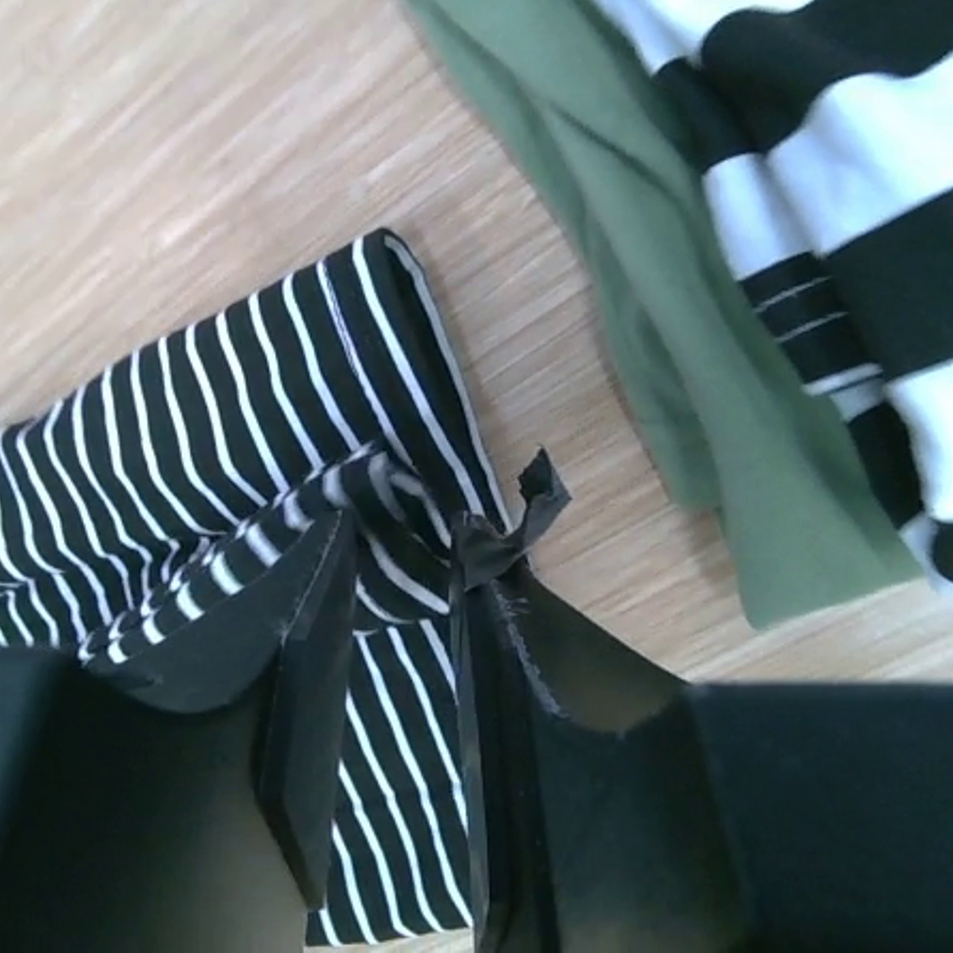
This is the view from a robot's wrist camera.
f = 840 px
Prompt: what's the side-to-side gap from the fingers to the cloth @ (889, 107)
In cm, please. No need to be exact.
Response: Right by 6 cm.

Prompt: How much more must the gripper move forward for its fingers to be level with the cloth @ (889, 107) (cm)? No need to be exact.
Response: About 2 cm.

